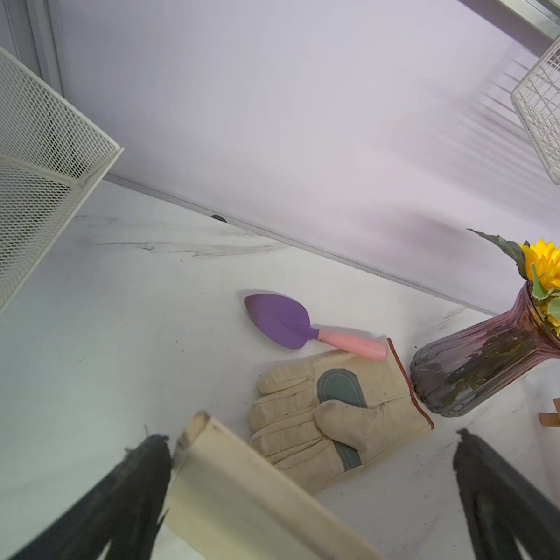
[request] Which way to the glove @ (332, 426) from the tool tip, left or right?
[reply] right
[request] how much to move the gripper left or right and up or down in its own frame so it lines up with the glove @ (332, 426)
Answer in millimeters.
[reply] 17 to the right, then 230 down
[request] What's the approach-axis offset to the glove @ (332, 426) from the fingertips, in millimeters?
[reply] 196
